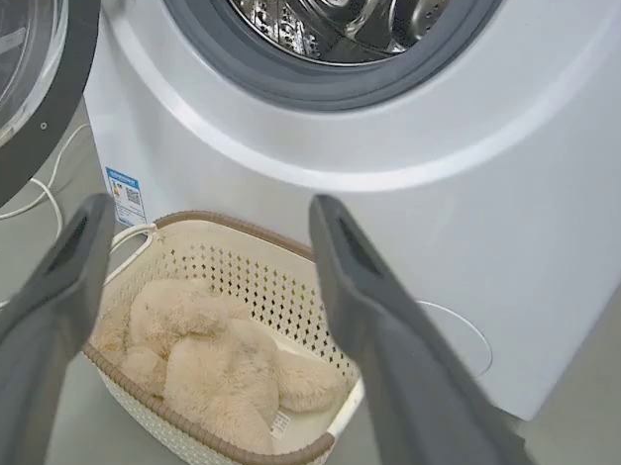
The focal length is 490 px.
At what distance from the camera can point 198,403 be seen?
0.486m

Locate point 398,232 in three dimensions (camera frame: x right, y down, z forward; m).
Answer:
(0.081, -0.003, 0.500)

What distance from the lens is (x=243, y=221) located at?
0.598 m

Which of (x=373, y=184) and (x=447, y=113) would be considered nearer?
(x=447, y=113)

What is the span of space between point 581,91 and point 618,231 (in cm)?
11.2

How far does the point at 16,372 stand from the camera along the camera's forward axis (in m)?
0.067

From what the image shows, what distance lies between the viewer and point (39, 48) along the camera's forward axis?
439 mm

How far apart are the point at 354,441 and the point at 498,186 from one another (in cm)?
32.2

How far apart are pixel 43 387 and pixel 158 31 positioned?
516 millimetres

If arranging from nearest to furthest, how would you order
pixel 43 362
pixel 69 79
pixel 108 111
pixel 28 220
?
pixel 43 362 < pixel 69 79 < pixel 108 111 < pixel 28 220

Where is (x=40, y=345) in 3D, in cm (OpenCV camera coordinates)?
(-4.2, 1.8, 7.2)

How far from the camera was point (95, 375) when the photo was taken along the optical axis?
59.1 cm

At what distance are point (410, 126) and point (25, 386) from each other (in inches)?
16.43

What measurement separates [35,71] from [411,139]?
0.377 metres

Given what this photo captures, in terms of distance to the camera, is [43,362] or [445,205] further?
[445,205]

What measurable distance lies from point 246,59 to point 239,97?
4.1 cm

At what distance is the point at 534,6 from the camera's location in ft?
1.159

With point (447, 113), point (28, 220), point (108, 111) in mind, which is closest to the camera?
point (447, 113)

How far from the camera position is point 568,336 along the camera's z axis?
1.601 feet

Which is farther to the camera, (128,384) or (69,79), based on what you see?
(69,79)

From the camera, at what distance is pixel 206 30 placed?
48.2cm

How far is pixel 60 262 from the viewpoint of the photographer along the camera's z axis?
0.086 meters

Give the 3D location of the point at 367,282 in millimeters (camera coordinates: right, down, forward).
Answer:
(9, 8, 90)
